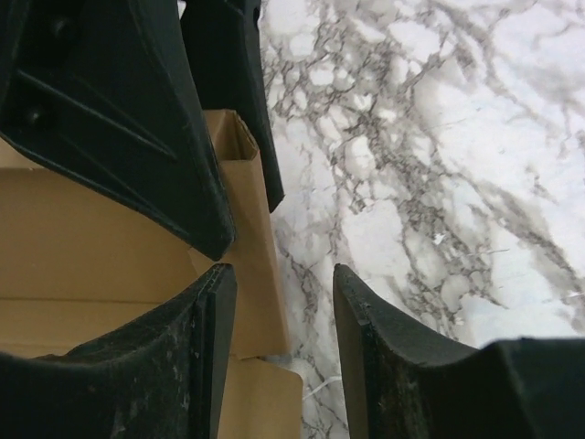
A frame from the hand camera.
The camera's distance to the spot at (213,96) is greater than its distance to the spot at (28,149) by 0.044 m.
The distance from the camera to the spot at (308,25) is 0.374 m.
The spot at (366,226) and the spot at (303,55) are 0.178 m apart.
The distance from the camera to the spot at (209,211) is 0.126 m.
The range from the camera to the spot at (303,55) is 0.354 m.
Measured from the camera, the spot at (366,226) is 0.270 m away.
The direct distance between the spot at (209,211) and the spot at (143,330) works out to 0.050 m.
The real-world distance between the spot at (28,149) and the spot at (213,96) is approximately 0.072 m.
